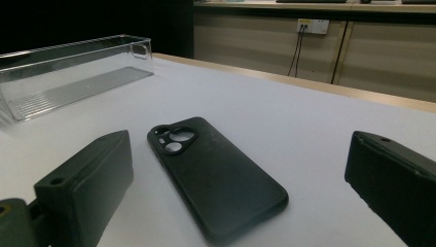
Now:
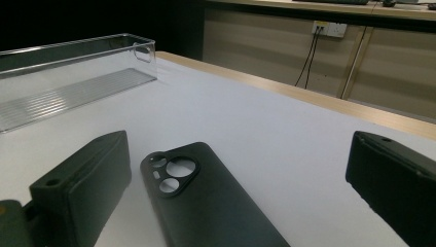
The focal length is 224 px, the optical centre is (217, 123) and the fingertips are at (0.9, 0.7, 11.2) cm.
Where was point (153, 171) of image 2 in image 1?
[159, 138]
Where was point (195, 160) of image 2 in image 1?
[194, 129]
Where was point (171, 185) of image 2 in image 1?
[174, 146]
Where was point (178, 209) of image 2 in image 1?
[182, 162]
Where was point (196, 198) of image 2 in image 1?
[197, 155]
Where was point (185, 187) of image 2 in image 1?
[187, 148]
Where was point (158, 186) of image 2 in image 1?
[164, 147]
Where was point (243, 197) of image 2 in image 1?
[238, 154]
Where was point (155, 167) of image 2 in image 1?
[160, 135]
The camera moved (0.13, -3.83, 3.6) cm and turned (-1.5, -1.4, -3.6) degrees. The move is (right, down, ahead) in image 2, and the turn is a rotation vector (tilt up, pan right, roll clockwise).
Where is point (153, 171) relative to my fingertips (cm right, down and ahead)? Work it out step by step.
Same point in image 1: (159, 138)
Lens distortion: small
With the camera's turn undone = (159, 138) rotated by (1.5, 1.4, 3.6) degrees = (164, 129)
Disparity in y = 129 − 171 = -42 px
Pixels from centre = 129 − 123 = 6 px
Depth = (focal length × move down − pixels from centre × move ahead) / disparity = (224 × (-3.83) − 6 × 3.6) / (-42) = (-857.92 − 21.6) / (-42) = -879.52 / (-42) = 20.9 cm
Right of the camera = (x − centre x) × depth / focal length = (153 − 217) × 20.9 / 224 = -6.0 cm
Down from the camera = (y − centre y) × depth / focal length = (171 − 123) × 20.9 / 224 = 4.5 cm
From the fingertips = (right, down, depth) − fingertips = (-6.0, 4.5, 20.9) − (0.9, 0.7, 11.2) = (-6.9, 3.8, 9.7) cm
Between the fingers? no
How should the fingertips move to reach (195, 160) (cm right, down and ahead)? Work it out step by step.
Same point in image 1: (194, 129)
Lens distortion: small
With the camera's turn undone = (194, 129) rotated by (1.5, 1.4, 3.6) degrees = (199, 122)
Disparity in y = 122 − 160 = -38 px
Pixels from centre = 122 − 123 = -1 px
Depth = (focal length × move down − pixels from centre × move ahead) / disparity = (224 × (-3.83) − (-1) × 3.6) / (-38) = (-857.92 − (-3.6)) / (-38) = -854.32 / (-38) = 22.5 cm
Right of the camera = (x − centre x) × depth / focal length = (195 − 217) × 22.5 / 224 = -2.2 cm
Down from the camera = (y − centre y) × depth / focal length = (160 − 123) × 22.5 / 224 = 3.7 cm
From the fingertips = (right, down, depth) − fingertips = (-2.2, 3.7, 22.5) − (0.9, 0.7, 11.2) = (-3.1, 3.0, 11.3) cm
Between the fingers? no
